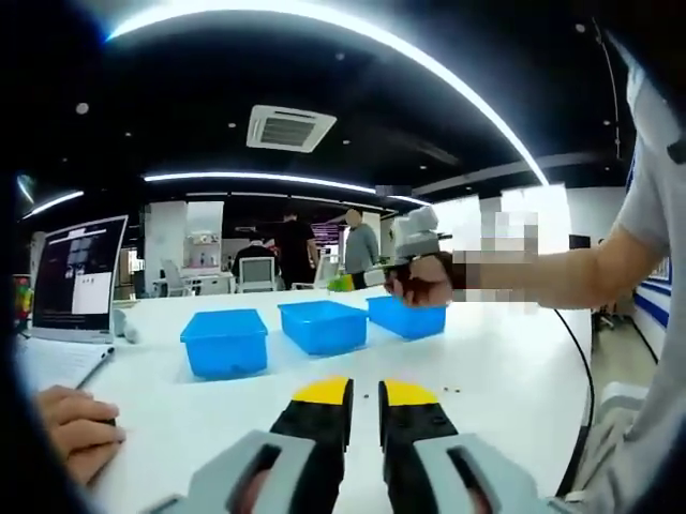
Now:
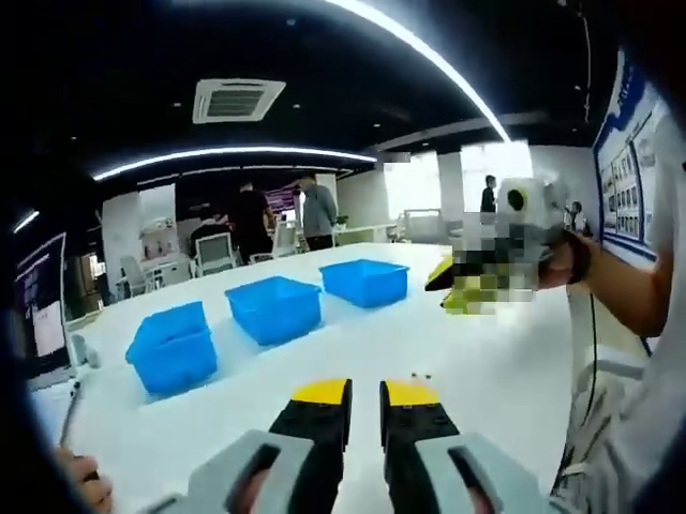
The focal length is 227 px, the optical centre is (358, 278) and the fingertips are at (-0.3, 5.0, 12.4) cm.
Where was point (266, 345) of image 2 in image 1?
[314, 355]
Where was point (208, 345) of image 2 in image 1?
[261, 345]
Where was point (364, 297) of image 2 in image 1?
[406, 328]
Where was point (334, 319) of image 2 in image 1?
[378, 343]
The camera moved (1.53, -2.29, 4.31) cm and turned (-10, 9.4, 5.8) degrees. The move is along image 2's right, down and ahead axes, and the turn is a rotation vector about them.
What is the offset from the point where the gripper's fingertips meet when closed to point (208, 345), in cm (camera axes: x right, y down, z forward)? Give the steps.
In image 1: (261, 345)
Lens distortion: too large to triangulate
Depth by eye: about 21.2 cm
Right of the camera: about -17.4 cm
Down from the camera: about 7.7 cm
From the fingertips = (right, down, depth) - fingertips = (-17.4, 7.7, 21.2) - (-0.3, 5.0, 12.4) = (-17.1, 2.7, 8.8) cm
Between the fingers? no
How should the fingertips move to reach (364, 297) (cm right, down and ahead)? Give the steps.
In image 1: (406, 328)
Lens distortion: too large to triangulate
Depth by eye: about 37.8 cm
Right of the camera = (x - centre x) * depth / focal length = (364 - 358) * 37.8 / 227 = 1.0 cm
Down from the camera = (y - centre y) * depth / focal length = (297 - 278) * 37.8 / 227 = 3.2 cm
From the fingertips = (right, down, depth) - fingertips = (1.0, 3.2, 37.8) - (-0.3, 5.0, 12.4) = (1.3, -1.8, 25.4) cm
Between the fingers? no
